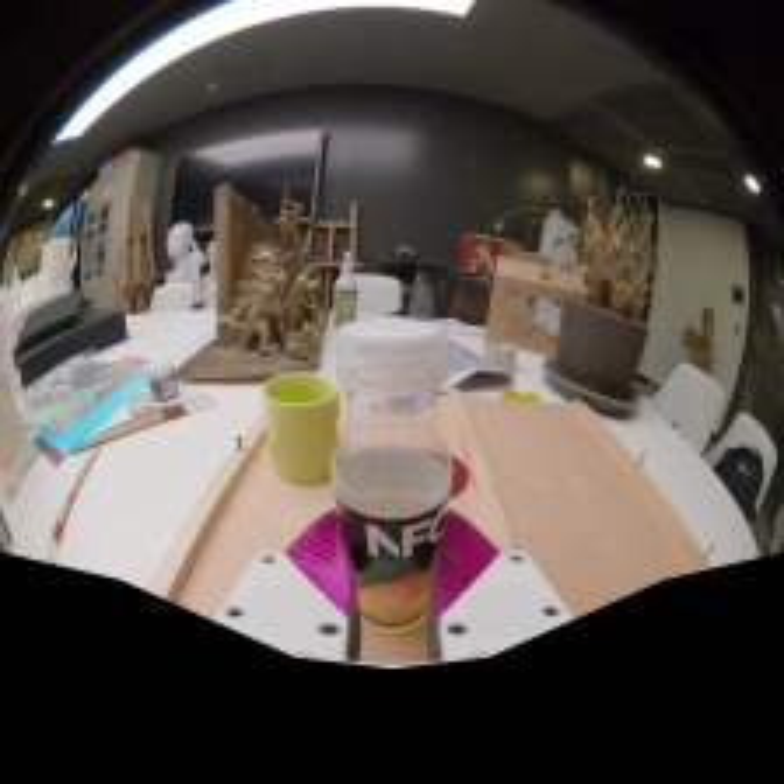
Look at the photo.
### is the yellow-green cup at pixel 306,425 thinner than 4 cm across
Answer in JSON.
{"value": false}

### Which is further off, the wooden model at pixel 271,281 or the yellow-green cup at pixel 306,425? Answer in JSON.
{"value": "wooden model"}

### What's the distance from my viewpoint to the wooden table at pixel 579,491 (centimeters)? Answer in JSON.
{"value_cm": 31.6}

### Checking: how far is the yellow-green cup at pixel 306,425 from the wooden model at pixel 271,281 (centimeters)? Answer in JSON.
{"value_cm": 38.2}

